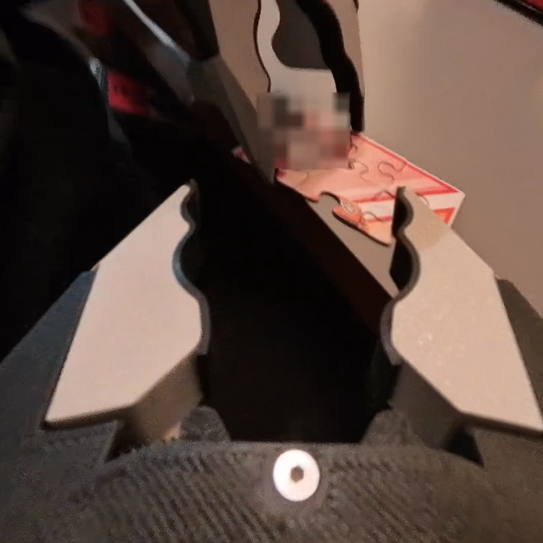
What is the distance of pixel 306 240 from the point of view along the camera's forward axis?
0.198m

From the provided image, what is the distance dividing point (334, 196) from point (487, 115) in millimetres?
159

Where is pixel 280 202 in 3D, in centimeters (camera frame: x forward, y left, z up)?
(20.0, -0.6, 4.0)

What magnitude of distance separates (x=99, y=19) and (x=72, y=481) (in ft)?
1.090

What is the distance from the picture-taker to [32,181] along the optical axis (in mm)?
173

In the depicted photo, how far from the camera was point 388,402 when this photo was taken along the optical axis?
81 millimetres

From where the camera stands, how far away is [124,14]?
264mm

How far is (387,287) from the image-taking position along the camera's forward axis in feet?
0.538

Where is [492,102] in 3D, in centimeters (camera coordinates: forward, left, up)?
(25.9, -17.1, 13.1)

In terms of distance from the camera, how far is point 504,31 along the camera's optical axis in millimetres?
333

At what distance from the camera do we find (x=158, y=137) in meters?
0.273

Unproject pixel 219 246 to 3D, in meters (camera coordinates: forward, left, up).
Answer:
(0.222, 0.030, 0.017)

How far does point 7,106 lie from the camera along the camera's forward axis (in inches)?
6.63

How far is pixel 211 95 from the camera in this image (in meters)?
0.161

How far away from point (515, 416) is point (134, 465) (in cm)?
5.8
